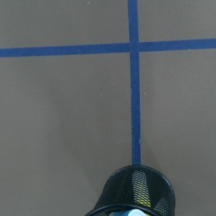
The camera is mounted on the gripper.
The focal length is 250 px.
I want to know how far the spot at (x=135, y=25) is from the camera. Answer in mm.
266 millimetres

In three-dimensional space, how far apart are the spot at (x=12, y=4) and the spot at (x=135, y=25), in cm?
14.2 centimetres

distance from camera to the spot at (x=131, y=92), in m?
0.275 metres

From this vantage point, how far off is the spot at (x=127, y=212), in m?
0.199 metres

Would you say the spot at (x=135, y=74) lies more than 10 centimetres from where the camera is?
Yes

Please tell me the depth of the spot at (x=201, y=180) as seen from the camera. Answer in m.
0.270 metres

